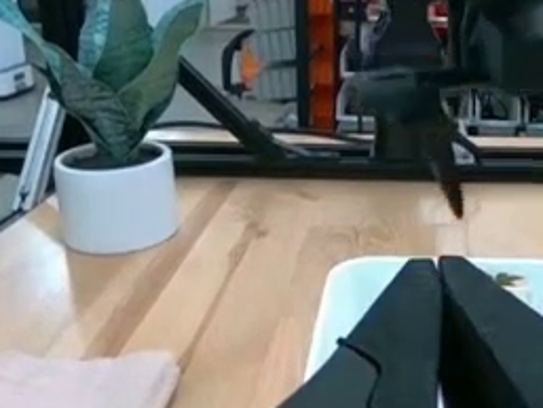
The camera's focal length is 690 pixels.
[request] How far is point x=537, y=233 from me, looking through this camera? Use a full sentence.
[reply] Along the camera's viewing axis, point x=537, y=233 is 591 mm out.
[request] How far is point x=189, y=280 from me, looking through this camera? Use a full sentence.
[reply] Along the camera's viewing axis, point x=189, y=280 is 546 mm out.
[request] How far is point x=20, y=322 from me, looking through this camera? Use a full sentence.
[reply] Along the camera's viewing axis, point x=20, y=322 is 504 mm out.
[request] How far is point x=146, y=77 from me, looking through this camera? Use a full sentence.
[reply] Along the camera's viewing axis, point x=146, y=77 is 563 mm out.
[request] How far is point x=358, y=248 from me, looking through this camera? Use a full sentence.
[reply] Along the camera's viewing axis, point x=358, y=248 is 586 mm out.
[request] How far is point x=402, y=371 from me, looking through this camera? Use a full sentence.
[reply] Along the camera's viewing axis, point x=402, y=371 is 67 mm out.
